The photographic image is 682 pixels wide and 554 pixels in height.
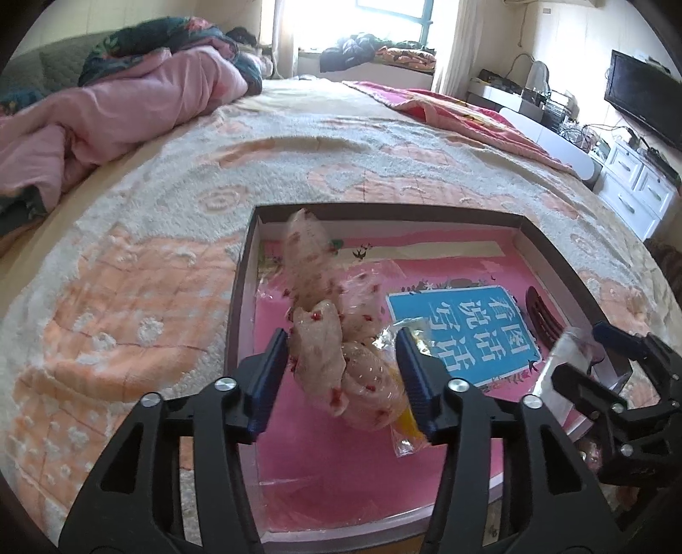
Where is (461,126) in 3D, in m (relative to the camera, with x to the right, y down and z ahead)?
(0.335, -0.400, 0.588)

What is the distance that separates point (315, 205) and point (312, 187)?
0.358 feet

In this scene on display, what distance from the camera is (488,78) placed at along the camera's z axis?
1.93 meters

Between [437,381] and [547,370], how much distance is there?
0.420 ft

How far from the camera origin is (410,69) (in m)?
2.02

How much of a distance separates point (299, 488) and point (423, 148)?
534 mm

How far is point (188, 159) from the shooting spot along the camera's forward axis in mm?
352

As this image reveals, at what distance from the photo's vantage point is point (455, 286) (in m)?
0.21

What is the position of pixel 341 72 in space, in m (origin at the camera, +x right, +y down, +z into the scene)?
(0.009, -1.937, 2.016)

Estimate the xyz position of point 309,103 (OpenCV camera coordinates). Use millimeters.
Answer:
(-97, -522, 695)

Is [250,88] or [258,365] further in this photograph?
[250,88]

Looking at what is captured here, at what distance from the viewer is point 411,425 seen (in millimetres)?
115

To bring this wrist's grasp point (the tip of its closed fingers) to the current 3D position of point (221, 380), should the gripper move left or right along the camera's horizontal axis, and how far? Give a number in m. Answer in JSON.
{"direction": "left", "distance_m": 0.039}

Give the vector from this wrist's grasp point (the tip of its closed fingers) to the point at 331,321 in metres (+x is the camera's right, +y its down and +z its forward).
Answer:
(-0.004, -0.013, -0.018)

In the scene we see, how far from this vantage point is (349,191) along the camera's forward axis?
31.2 cm

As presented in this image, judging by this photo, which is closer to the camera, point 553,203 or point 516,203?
point 516,203

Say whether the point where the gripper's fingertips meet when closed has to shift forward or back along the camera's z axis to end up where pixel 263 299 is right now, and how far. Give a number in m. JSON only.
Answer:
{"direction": "forward", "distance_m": 0.049}

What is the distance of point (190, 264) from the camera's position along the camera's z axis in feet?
0.68

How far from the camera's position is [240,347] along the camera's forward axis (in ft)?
0.42

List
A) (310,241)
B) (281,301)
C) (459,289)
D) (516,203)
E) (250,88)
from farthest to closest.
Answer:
(250,88) > (516,203) > (459,289) > (281,301) > (310,241)

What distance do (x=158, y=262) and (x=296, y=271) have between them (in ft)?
0.54

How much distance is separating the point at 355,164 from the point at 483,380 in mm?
331

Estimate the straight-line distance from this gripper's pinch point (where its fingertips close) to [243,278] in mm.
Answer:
71

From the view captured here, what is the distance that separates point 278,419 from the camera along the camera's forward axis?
0.402 feet

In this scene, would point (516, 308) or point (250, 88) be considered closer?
point (516, 308)

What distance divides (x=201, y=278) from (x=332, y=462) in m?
0.17

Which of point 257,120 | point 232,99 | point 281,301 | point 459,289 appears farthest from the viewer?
point 232,99
